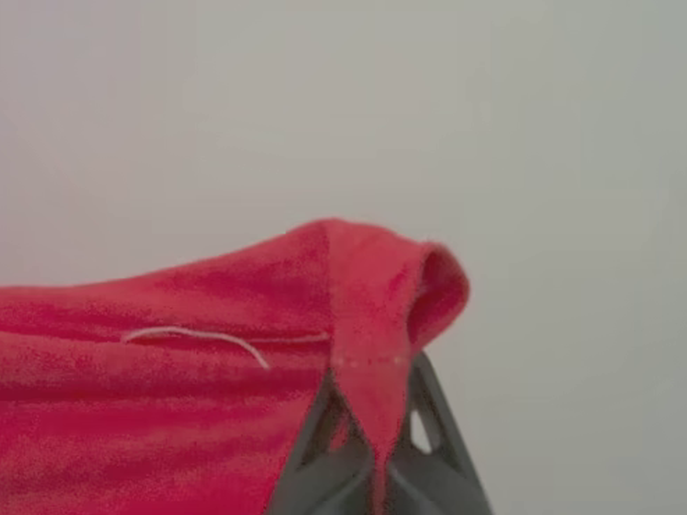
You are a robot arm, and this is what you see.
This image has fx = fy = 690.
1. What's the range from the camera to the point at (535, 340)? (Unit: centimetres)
28.4
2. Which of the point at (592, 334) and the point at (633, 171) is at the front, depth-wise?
point at (633, 171)
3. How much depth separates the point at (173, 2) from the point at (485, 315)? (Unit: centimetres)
6.3
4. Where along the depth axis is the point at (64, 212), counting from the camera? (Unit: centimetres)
24.2
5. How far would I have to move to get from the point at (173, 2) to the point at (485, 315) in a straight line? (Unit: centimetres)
16.3
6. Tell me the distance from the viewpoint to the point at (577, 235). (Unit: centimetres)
25.9
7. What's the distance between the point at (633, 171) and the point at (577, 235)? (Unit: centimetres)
3.1
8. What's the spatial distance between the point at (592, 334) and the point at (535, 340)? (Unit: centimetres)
2.8
